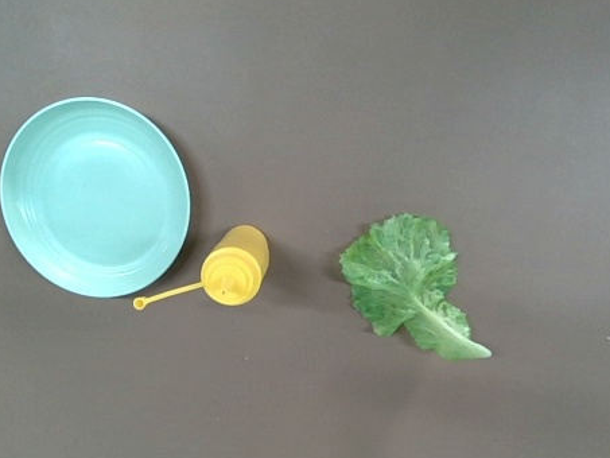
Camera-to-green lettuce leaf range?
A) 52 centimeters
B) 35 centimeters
A) 52 centimeters
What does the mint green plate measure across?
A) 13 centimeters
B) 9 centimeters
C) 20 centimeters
C) 20 centimeters
